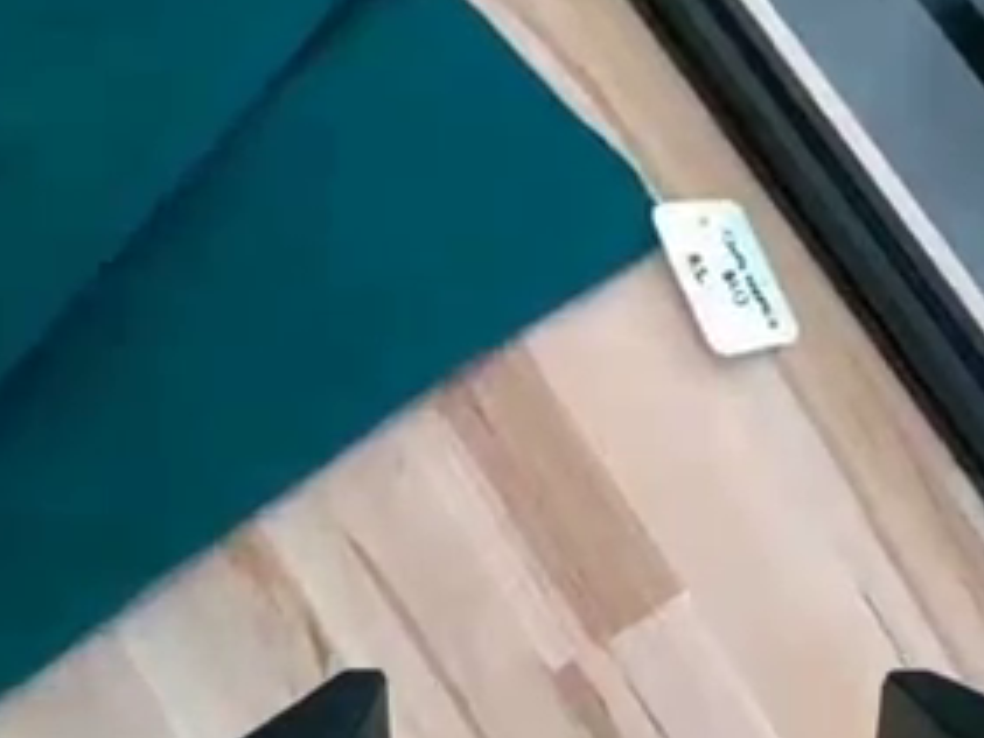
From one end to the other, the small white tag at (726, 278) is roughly 5.2 centimetres.
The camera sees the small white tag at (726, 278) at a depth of 33.7 centimetres.
